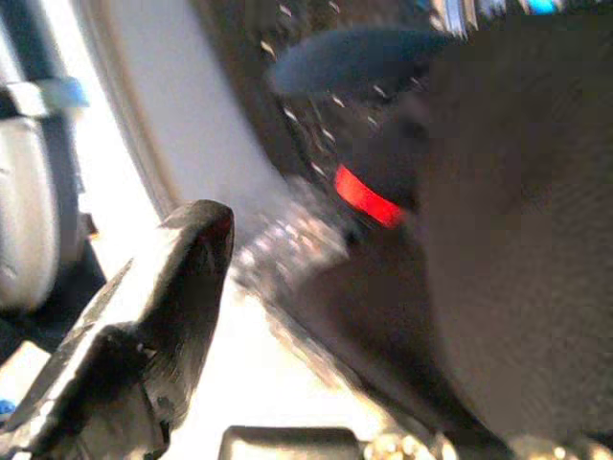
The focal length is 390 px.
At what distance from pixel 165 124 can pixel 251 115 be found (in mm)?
70

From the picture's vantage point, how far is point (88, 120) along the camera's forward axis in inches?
8.26

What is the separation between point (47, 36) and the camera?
19.9cm

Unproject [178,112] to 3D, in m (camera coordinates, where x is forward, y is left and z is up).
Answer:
(0.236, 0.078, 0.069)

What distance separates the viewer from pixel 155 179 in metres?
0.222

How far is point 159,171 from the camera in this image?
224 mm

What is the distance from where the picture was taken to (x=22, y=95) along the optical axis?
0.675 ft

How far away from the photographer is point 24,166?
0.732 ft

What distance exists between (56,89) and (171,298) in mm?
209

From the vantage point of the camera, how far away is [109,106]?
210 mm

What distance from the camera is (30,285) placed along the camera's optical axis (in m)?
0.270

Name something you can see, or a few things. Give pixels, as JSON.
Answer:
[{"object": "dark garment", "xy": [478, 240]}]

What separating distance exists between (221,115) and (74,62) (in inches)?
3.38

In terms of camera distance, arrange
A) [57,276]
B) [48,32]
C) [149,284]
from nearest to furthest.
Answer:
[149,284] → [48,32] → [57,276]

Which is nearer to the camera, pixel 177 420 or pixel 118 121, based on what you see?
pixel 177 420

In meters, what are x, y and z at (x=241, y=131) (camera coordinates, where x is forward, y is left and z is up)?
(0.265, 0.044, 0.064)

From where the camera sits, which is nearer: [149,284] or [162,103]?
[149,284]

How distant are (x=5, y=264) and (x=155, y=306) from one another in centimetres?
25.2
